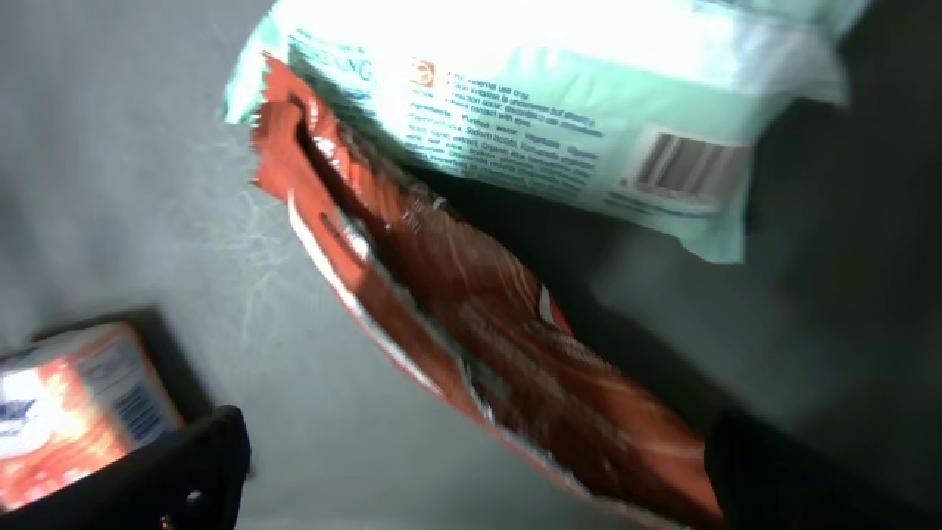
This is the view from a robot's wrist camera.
Prompt: Gripper's trailing side when heading for the printed barcode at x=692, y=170, camera view: left or right?
Response: left

Prompt: Turned a quarter turn counterclockwise, would the red foil packet at x=443, y=296 sit above the printed barcode in the picture?
Response: no

Prompt: Told to pick the object farther left in the photo, which should the robot choose: the red foil packet at x=443, y=296 or the teal packet at x=596, y=105?
Response: the red foil packet

Prompt: Moving your eyes downward from the top of the picture, which do you hit first: the red foil packet at x=443, y=296 or the printed barcode?
Response: the printed barcode

